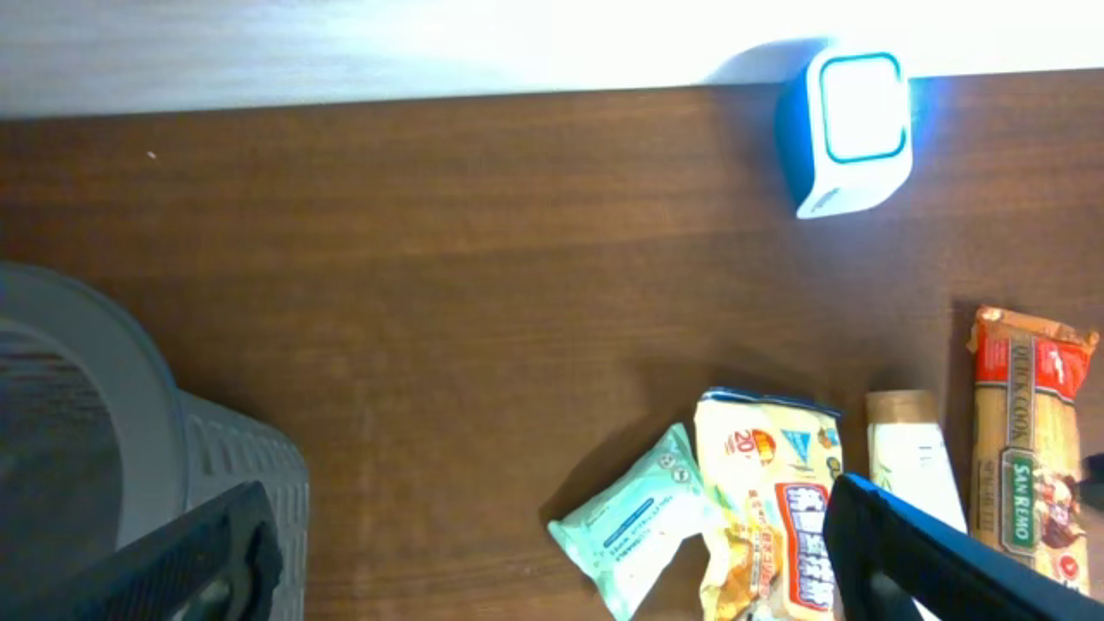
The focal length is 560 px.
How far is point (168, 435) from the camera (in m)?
0.183
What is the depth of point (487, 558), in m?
0.428
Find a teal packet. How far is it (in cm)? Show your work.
Pixel: (623, 533)
Edge pixels: (587, 572), (701, 482)
Size in the image = √((701 - 587)² + (572 - 482)²) = 145 px
Physical size ≈ 10.8 cm
Depth = focal length · physical size / size in the image = 560 · 10.8 / 145 = 41.7 cm
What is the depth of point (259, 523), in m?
0.091
